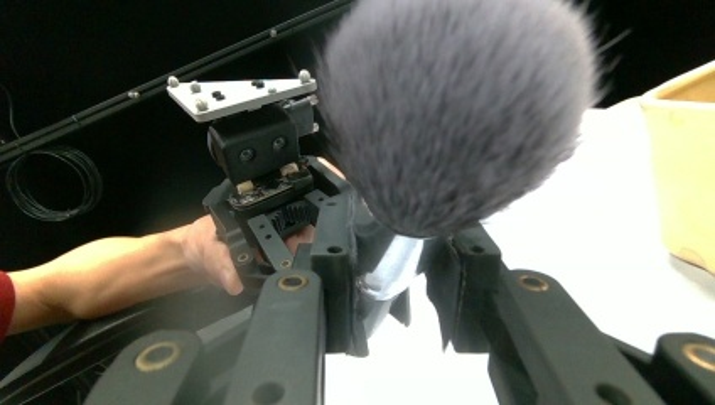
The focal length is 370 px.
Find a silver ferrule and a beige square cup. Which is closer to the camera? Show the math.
Silver ferrule: at (392, 260), depth: about 8.4 cm
Beige square cup: at (683, 169), depth: about 19.3 cm
Compare the depths: 8.4 < 19.3
Closer to the camera: silver ferrule
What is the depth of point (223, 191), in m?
0.22
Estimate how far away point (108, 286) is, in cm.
35.5
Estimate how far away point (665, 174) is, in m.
0.20
